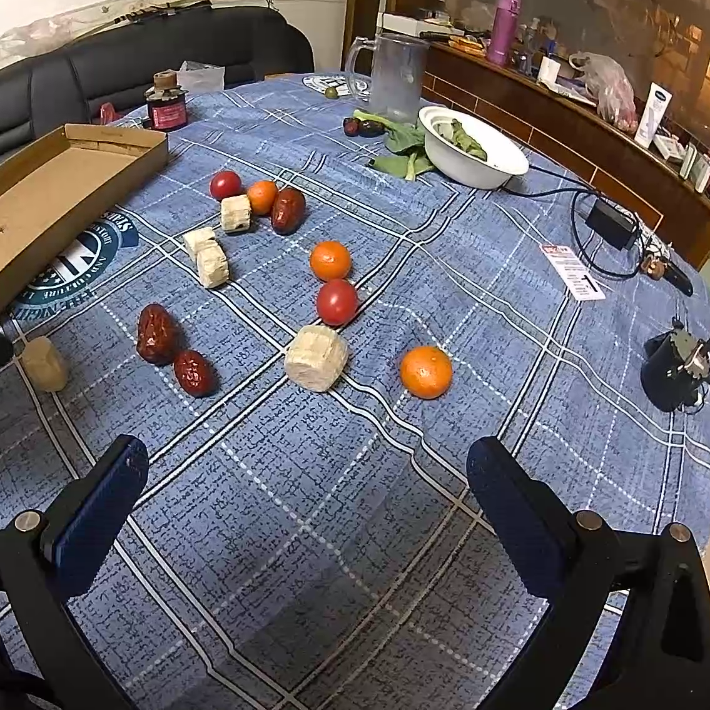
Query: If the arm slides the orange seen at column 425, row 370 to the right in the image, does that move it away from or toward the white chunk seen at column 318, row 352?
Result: Away from
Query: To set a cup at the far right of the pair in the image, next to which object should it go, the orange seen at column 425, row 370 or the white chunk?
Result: The orange
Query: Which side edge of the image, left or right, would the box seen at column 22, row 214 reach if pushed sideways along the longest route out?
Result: Right
